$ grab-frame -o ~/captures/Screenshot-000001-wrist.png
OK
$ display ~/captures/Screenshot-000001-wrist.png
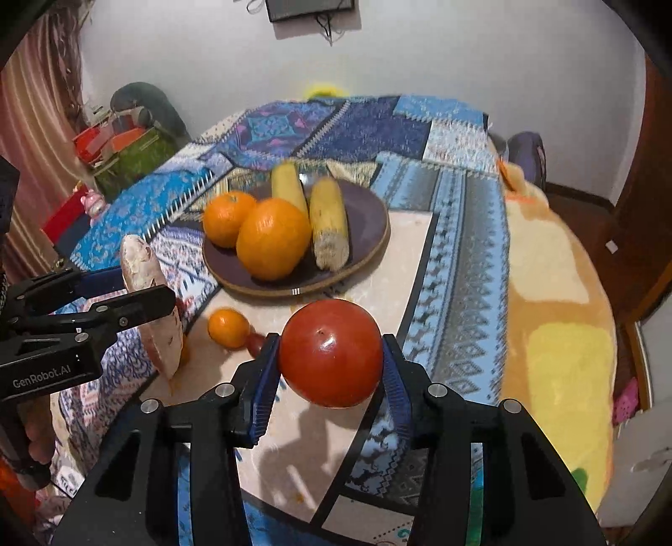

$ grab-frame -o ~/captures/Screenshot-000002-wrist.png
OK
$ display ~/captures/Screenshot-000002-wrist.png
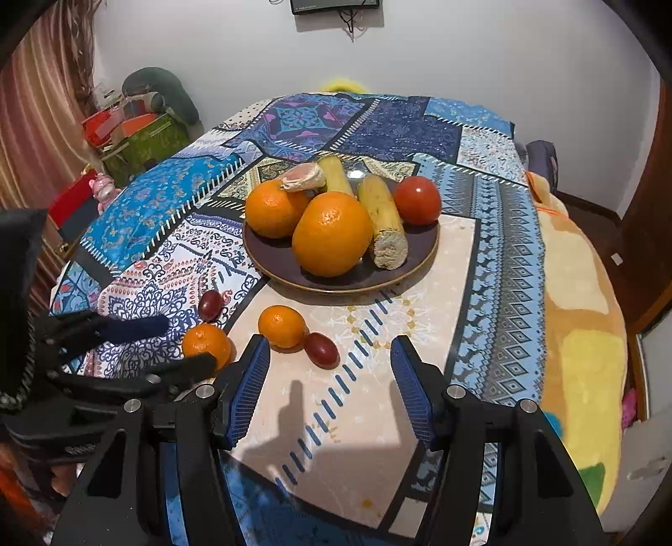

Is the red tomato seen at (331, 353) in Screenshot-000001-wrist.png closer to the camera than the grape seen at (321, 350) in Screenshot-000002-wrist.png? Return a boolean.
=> true
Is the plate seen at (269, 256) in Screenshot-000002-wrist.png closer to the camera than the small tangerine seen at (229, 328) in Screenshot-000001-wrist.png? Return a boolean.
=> false
